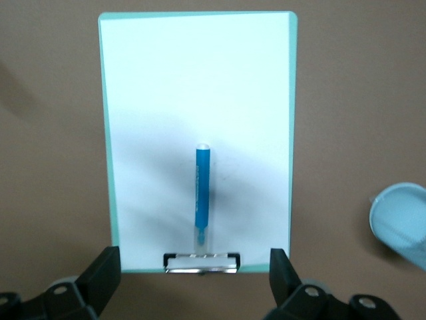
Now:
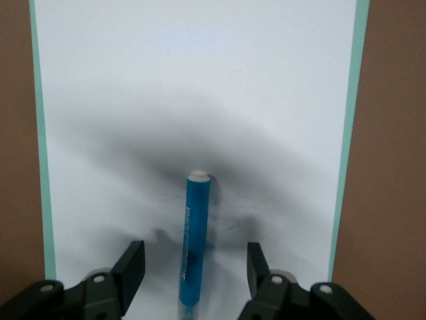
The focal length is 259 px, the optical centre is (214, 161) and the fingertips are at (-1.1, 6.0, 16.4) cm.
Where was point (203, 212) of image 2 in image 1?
[207, 169]
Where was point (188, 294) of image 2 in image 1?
[200, 219]
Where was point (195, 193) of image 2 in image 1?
[201, 156]
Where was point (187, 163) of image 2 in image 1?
[195, 139]
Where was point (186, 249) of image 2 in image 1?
[197, 192]
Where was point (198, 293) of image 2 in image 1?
[206, 219]
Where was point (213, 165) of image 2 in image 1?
[211, 139]
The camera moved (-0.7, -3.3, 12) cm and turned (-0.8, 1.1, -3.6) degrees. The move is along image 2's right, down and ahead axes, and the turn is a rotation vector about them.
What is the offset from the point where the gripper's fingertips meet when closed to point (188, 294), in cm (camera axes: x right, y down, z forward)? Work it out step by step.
In image 1: (200, 219)
Lens distortion: small
With the camera's turn undone = (200, 219) rotated by (0.8, -1.1, 3.6) degrees = (192, 214)
Disparity in y = 214 − 294 = -80 px
Pixels from centre = 214 − 161 = 53 px
Depth = (focal length × move down − pixels from centre × move ahead) ÷ disparity = (259 × (-3.3) − 53 × 12) ÷ (-80) = (-854.7 − 636) ÷ (-80) = -1490.7 ÷ (-80) = 18.6 cm
Right of the camera ≈ -1.9 cm
Down from the camera ≈ 9.7 cm
From the fingertips = (right, down, depth) − fingertips = (-1.9, 9.7, 18.6) − (-1.1, 6.0, 16.4) = (-0.8, 3.7, 2.2) cm
Would closing now pinch that exact spot? no
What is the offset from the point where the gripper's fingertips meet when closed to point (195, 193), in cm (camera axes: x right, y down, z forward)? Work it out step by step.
In image 1: (201, 156)
Lens distortion: small
With the camera's turn undone = (201, 156) rotated by (0.8, -1.1, 3.6) degrees = (196, 151)
Disparity in y = 151 − 193 = -42 px
Pixels from centre = 151 − 161 = -10 px
Depth = (focal length × move down − pixels from centre × move ahead) ÷ disparity = (259 × (-3.3) − (-10) × 12) ÷ (-42) = (-854.7 − (-120)) ÷ (-42) = -734.7 ÷ (-42) = 17.5 cm
Right of the camera = (x − centre x) × depth ÷ focal length = (195 − 214) × 17.5 ÷ 259 = -1.3 cm
Down from the camera = (y − centre y) × depth ÷ focal length = (193 − 161) × 17.5 ÷ 259 = 2.2 cm
From the fingertips = (right, down, depth) − fingertips = (-1.3, 2.2, 17.5) − (-1.1, 6.0, 16.4) = (-0.2, -3.8, 1.1) cm
Would closing now pinch that exact spot? no
